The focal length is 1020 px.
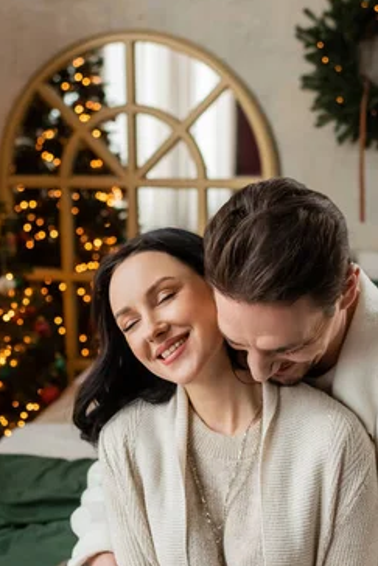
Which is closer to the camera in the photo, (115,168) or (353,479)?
(353,479)

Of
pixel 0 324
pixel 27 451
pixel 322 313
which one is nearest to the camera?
pixel 322 313

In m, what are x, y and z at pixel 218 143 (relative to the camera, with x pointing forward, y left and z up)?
(3.83, -0.11, 0.52)

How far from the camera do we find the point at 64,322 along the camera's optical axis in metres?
4.05

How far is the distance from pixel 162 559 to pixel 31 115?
2.82 meters

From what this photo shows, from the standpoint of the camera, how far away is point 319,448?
1364 millimetres

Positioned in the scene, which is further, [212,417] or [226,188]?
[226,188]

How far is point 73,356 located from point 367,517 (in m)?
2.78

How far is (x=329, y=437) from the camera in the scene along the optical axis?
4.46ft

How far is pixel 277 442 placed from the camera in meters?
1.40

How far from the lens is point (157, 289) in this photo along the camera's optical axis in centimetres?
141

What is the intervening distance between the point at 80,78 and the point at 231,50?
1.95ft

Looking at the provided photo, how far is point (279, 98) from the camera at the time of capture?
376cm

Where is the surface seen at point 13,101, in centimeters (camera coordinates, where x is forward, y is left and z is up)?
(399, 69, 71)

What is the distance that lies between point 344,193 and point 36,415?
55.2 inches

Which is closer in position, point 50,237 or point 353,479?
point 353,479

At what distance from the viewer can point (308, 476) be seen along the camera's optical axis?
1.37 metres

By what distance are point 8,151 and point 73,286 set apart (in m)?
0.58

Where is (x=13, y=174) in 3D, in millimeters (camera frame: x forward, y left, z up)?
(3997, 689, 423)

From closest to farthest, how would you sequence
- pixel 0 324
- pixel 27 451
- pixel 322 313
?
pixel 322 313 < pixel 27 451 < pixel 0 324

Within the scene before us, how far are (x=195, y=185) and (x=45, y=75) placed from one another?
2.35 feet

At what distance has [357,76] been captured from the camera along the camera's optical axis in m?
3.51

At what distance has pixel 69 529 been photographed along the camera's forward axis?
91.4 inches
